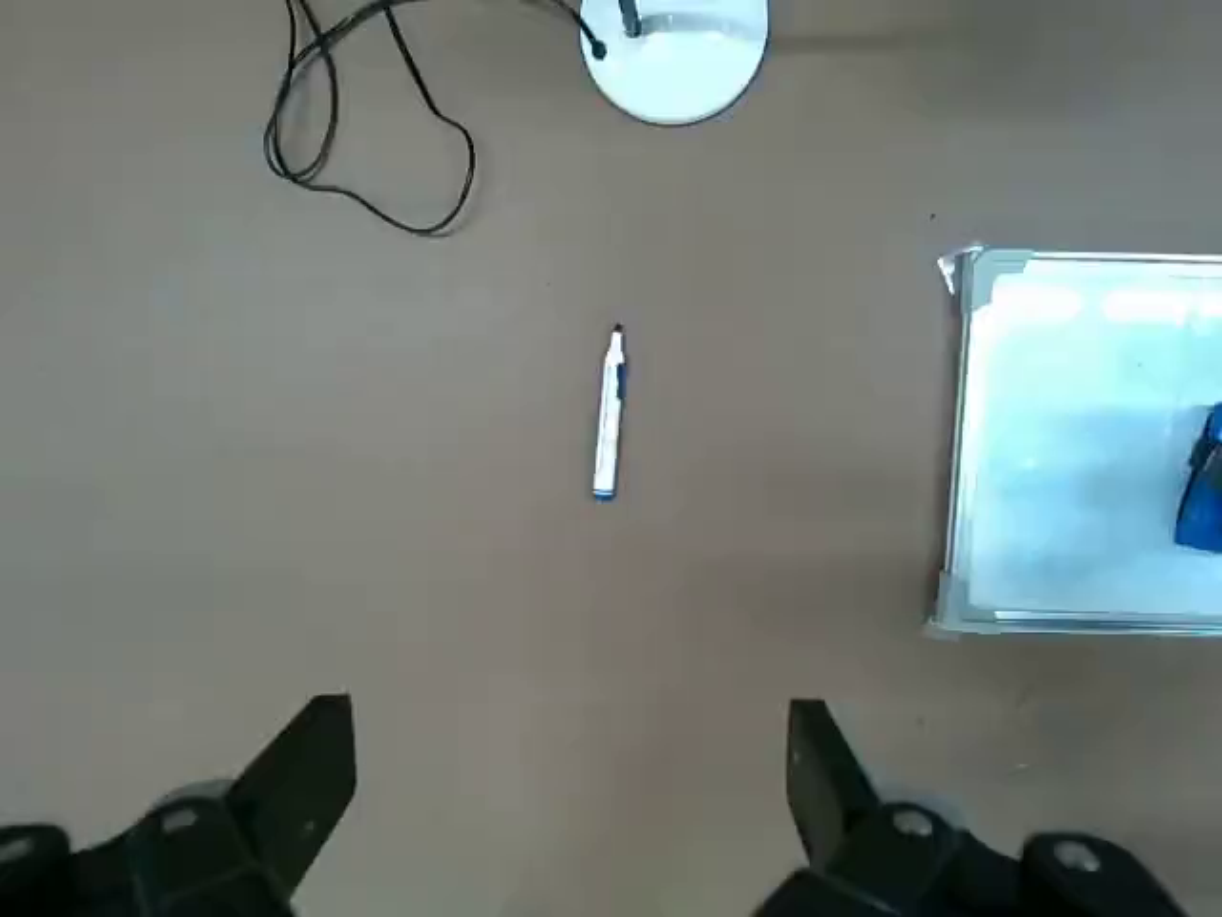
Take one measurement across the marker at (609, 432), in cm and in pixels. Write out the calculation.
True span ≈ 13.7 cm
Edges: (603, 501), (619, 326)
Span in pixels = sqrt((619 - 603)^2 + (501 - 326)^2) = 176 px
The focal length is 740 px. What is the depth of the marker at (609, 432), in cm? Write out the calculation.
Depth = focal length * true span / span in pixels = 740 * 13.7 / 176 = 57.6 cm
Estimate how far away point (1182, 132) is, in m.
0.548
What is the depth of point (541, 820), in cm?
62.3
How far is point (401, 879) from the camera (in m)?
0.634
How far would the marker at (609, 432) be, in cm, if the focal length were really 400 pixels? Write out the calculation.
Depth = focal length * true span / span in pixels = 400 * 13.7 / 176 = 31.1 cm
